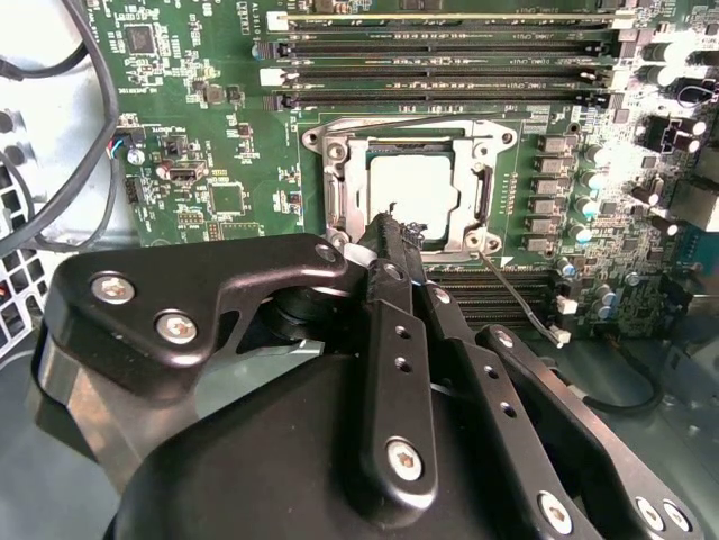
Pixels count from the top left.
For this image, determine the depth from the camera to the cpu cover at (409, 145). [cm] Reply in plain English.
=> It's roughly 21.1 cm from the lens.
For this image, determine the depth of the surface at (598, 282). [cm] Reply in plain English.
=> It's roughly 24.9 cm from the lens.
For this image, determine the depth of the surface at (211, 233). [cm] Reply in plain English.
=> It's roughly 23.7 cm from the lens.
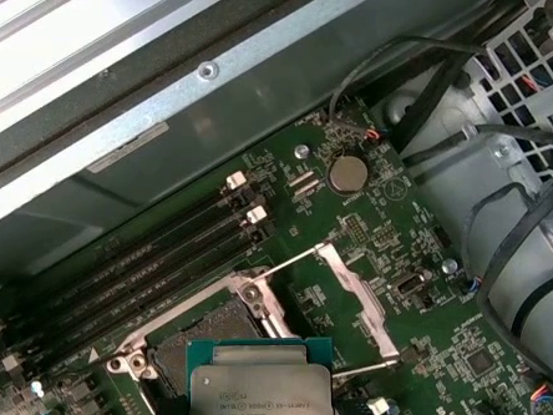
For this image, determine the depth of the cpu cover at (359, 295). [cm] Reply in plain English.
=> It's roughly 26.8 cm from the lens.
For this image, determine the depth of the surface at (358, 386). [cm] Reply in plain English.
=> It's roughly 26.4 cm from the lens.
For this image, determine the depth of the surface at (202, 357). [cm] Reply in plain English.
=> It's roughly 15.2 cm from the lens.
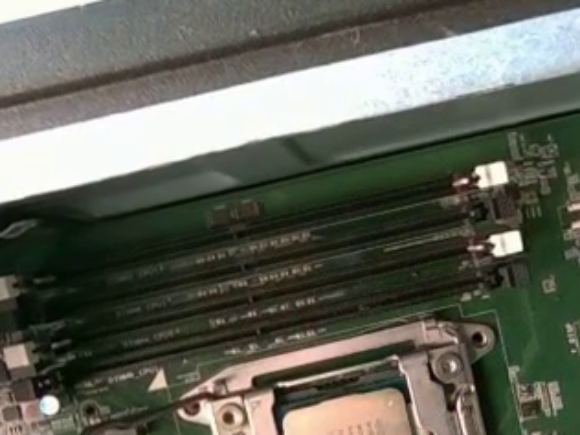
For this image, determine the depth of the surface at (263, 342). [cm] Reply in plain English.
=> It's roughly 23.1 cm from the lens.
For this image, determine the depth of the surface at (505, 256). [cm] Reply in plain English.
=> It's roughly 21.6 cm from the lens.
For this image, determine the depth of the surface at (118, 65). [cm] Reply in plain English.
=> It's roughly 8.3 cm from the lens.
